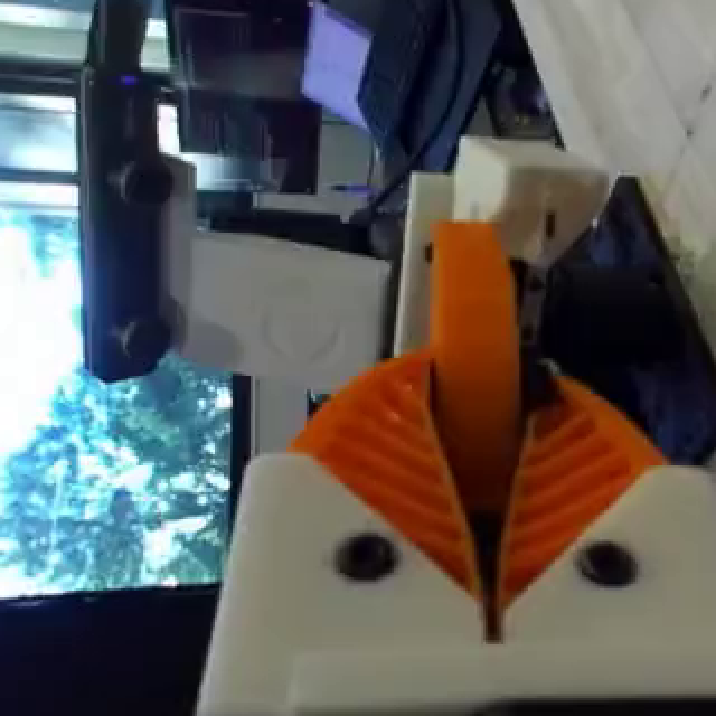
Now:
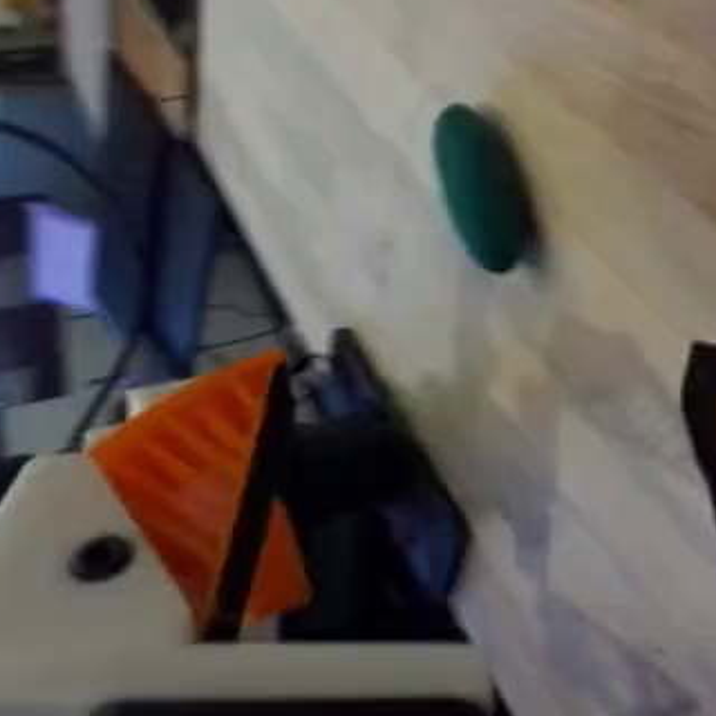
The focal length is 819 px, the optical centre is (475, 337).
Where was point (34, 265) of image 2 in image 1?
[306, 63]
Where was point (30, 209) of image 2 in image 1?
[312, 6]
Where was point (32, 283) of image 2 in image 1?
[302, 80]
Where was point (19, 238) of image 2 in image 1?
[302, 33]
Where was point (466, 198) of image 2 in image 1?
out of view
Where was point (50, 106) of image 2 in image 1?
out of view
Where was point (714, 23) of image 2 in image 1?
out of view
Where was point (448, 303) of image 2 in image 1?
out of view
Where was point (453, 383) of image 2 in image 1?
out of view
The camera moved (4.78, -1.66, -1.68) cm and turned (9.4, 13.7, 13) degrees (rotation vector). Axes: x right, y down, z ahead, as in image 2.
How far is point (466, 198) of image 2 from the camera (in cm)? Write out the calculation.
In image 1: out of view, so can't triangulate
Depth ≈ 36.8 cm
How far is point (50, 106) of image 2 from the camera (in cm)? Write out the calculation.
In image 1: out of view, so can't triangulate
Depth ≈ 305.3 cm
